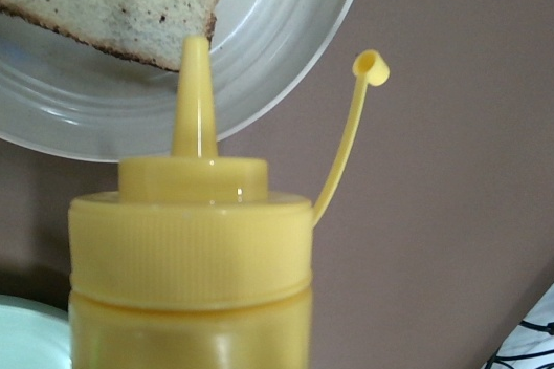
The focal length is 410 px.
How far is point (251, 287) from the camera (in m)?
0.081
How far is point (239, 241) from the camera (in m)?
0.078
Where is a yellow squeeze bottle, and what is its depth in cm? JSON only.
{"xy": [192, 296], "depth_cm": 7.7}
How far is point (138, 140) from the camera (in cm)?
18.3
